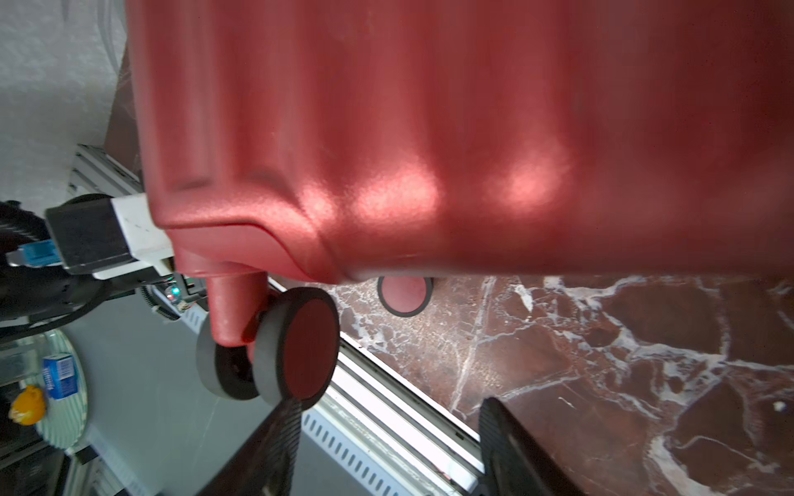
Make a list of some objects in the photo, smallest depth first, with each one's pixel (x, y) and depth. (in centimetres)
1. blue box: [59, 372], 53.5 cm
2. white plate: [63, 423], 57.4 cm

